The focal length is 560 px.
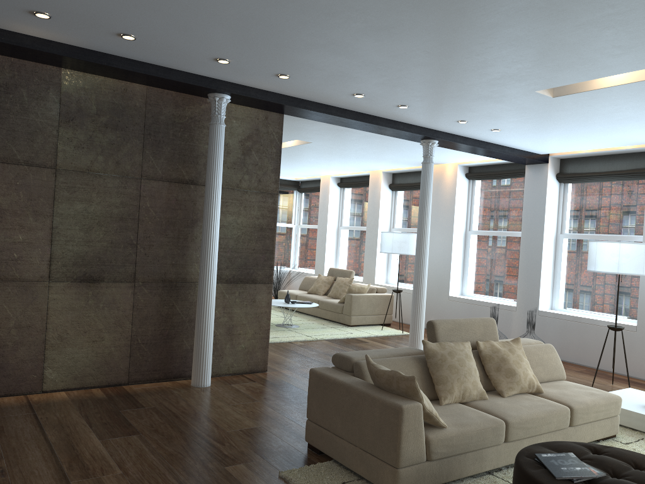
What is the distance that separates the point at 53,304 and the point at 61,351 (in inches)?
17.3

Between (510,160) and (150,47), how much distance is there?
5.72 metres

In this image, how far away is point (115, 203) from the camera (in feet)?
17.3

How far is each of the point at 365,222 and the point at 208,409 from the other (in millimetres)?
8147

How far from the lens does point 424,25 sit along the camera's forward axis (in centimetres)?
371

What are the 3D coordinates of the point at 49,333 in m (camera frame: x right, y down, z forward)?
(-2.44, 0.81, 4.99)

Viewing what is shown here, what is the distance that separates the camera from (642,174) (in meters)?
7.50

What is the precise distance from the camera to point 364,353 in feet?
13.8

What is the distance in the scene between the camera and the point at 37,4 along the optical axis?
379 centimetres

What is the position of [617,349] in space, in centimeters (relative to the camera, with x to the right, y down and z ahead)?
(392, 143, 743)

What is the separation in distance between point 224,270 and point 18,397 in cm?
220

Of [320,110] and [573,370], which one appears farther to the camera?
[573,370]

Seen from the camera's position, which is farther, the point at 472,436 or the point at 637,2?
the point at 472,436

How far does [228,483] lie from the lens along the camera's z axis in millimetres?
3445

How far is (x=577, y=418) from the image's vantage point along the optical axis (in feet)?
14.3

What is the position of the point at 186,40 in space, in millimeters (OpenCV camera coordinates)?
(-1044, -1552, 4294)

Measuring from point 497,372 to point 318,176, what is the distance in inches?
374

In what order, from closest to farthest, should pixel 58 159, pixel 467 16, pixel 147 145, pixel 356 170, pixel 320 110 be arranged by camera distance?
pixel 467 16, pixel 58 159, pixel 147 145, pixel 320 110, pixel 356 170

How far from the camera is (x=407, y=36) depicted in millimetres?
3931

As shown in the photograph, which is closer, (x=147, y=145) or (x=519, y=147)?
(x=147, y=145)

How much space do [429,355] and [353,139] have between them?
14.9ft

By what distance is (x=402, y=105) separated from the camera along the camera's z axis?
5894 millimetres

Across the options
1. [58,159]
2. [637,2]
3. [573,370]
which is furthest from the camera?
[573,370]
